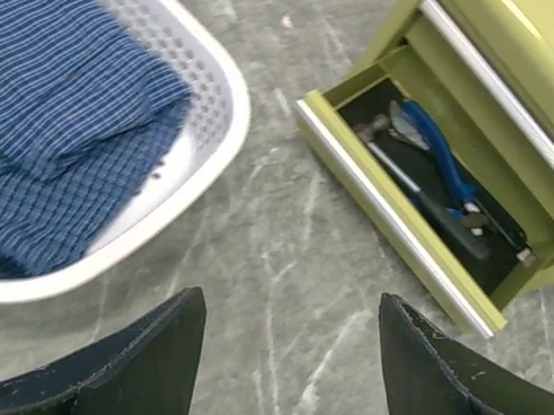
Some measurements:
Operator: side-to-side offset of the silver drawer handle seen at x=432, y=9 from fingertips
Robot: Right 0.097 meters.
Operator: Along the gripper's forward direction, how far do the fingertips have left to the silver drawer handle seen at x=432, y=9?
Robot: 0.318 meters.
